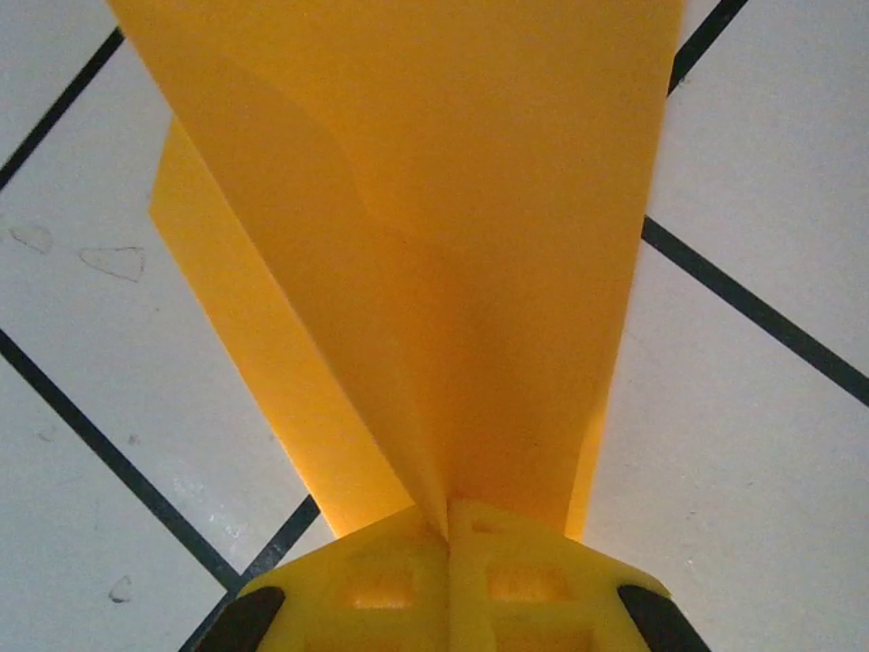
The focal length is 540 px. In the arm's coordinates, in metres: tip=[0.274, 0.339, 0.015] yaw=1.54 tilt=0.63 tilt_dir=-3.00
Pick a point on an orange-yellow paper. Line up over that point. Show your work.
Orange-yellow paper: at (429, 169)
Going straight down, the gripper lands at: (448, 525)
Offset right in the image ≈ -0.002 m
Offset up in the image ≈ 0.065 m
Image right, in the arm's axes = (cos(yaw), sin(yaw)) = (cos(1.54), sin(1.54)) = (0.031, 1.000)
Image up, in the arm's axes = (-sin(yaw), cos(yaw)) = (-1.000, 0.031)
Move = offset right * image right + offset up * image up = -0.002 * (0.031, 1.000) + 0.065 * (-1.000, 0.031) = (-0.065, 0.000) m
Target = tip + move = (0.274, 0.339) + (-0.065, 0.000) = (0.209, 0.339) m
Length of the move = sqrt((-0.065)^2 + 0.000^2) = 0.065 m
Already lined up (within 0.02 m)? 0.065 >= 0.02, so no
